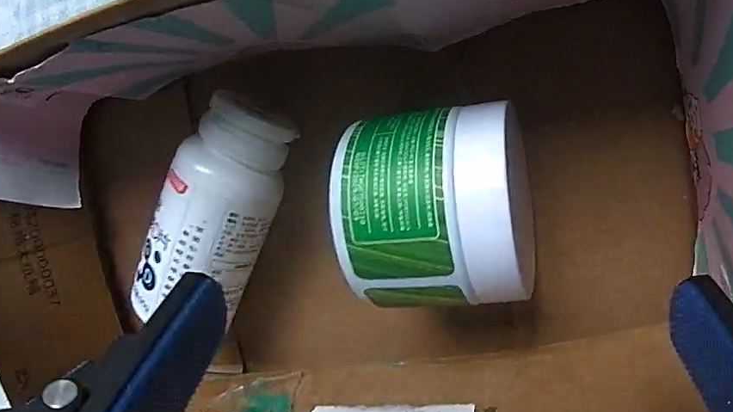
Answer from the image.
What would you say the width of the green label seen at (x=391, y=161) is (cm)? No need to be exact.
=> 3 centimeters
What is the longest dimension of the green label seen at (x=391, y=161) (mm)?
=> Around 51 millimeters long.
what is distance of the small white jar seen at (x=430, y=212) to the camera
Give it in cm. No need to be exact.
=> That's 15 centimeters.
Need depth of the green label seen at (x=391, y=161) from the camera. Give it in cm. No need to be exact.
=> 16 centimeters from the camera.
